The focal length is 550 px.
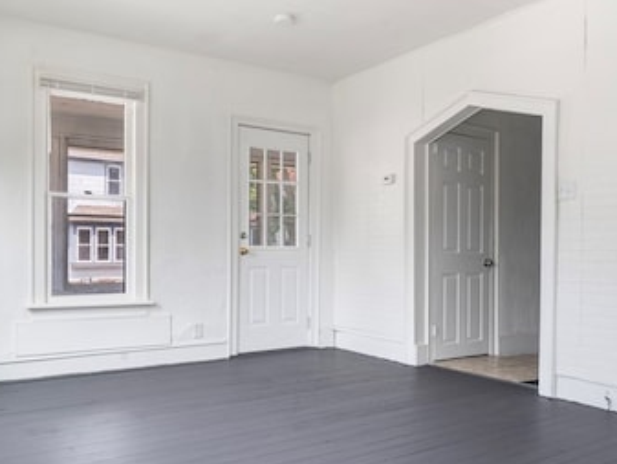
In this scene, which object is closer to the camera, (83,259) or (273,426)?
(273,426)

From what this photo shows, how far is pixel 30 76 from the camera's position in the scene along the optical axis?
4.19 meters

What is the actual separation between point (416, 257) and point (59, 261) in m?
3.23

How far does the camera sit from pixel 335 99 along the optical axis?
623cm

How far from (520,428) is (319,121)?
3.74m

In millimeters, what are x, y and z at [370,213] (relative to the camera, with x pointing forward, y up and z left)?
(5762, 170, -583)

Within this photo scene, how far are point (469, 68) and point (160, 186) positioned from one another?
277 centimetres

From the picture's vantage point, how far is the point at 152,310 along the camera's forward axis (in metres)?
4.77

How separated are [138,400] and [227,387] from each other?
749 mm

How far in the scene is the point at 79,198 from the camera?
4.47 m

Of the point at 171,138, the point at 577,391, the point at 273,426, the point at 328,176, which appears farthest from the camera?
the point at 328,176

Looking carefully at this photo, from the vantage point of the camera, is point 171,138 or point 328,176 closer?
point 171,138

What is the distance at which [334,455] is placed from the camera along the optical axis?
2812 mm

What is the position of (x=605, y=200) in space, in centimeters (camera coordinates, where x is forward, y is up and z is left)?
(410, 19, -192)

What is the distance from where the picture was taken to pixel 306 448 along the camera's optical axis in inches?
114

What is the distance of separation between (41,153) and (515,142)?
4798 mm

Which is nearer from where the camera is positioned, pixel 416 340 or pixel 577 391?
pixel 577 391

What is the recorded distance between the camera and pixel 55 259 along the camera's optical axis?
4320 millimetres

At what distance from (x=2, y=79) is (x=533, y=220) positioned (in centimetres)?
547

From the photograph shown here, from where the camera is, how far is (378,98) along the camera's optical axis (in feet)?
18.9

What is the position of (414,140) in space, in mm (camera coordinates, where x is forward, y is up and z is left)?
(5348, 818, -918)

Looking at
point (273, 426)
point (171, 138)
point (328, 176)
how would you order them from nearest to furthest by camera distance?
point (273, 426)
point (171, 138)
point (328, 176)

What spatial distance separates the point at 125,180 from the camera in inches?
186
